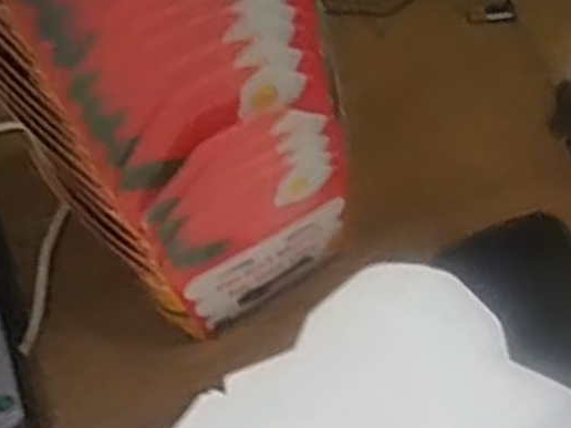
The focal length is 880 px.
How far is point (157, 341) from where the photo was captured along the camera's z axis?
1.547 ft

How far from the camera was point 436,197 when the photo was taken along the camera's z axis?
520mm

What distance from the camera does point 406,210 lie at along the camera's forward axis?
51.8 cm

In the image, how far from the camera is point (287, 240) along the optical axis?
446mm

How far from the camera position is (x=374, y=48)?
0.603 meters

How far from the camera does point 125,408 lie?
45.0 cm

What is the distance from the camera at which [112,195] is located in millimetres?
370

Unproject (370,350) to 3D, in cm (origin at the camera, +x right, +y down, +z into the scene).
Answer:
(4.4, 6.9, 44.5)

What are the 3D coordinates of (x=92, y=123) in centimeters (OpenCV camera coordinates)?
(-6.7, -3.2, 33.6)

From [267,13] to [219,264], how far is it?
0.461 feet

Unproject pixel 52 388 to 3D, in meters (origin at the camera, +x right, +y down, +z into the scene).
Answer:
(-0.111, 0.086, 0.460)

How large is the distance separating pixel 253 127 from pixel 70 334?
17.7 cm

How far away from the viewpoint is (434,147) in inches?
21.39

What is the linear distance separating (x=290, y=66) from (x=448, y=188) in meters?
0.193

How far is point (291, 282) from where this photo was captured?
0.476 m
